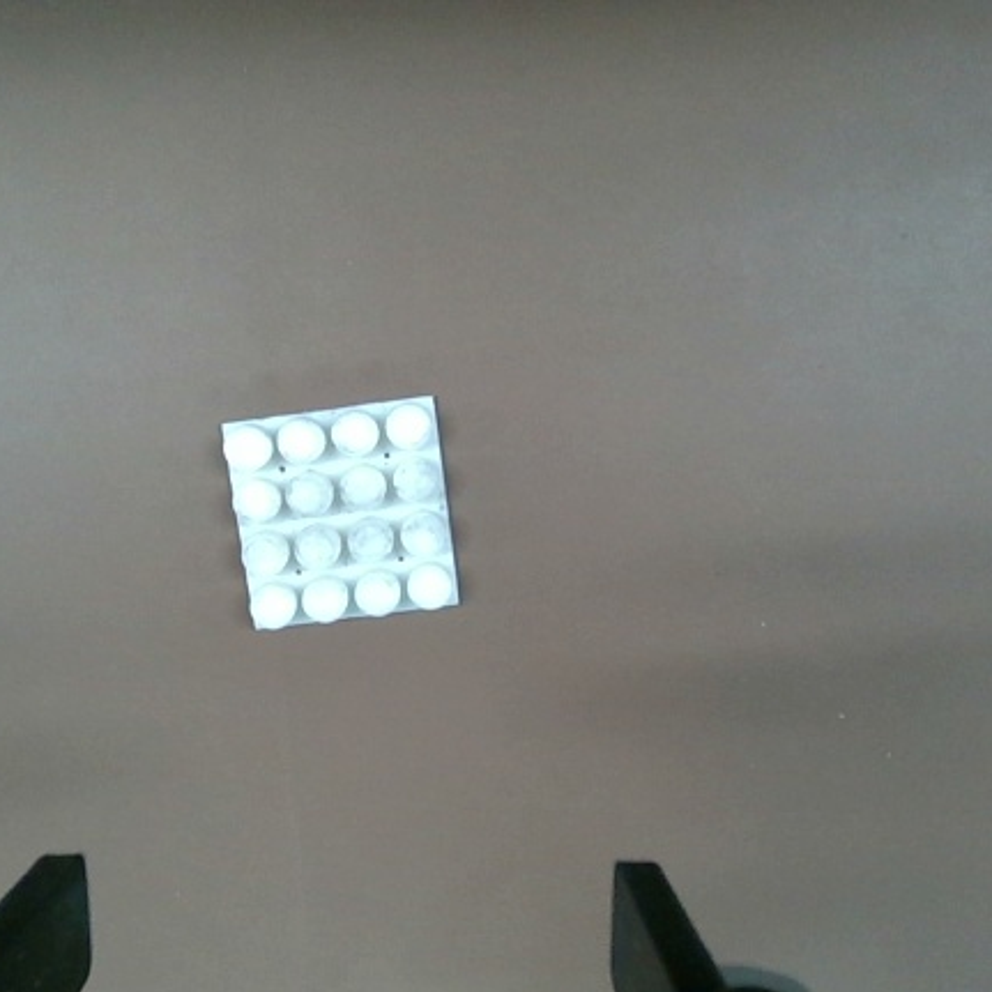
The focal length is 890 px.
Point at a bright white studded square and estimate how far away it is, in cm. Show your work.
Location: (337, 489)
Edges: (240, 527), (446, 500)
Apparent size = √((446 - 240)² + (527 - 500)²) = 208 px
Physical size ≈ 12.4 cm
Distance from the camera = focal length × physical size / apparent size = 890 × 12.4 / 208 = 53.1 cm
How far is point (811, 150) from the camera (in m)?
0.505
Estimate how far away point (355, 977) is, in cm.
59.2
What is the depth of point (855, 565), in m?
0.541
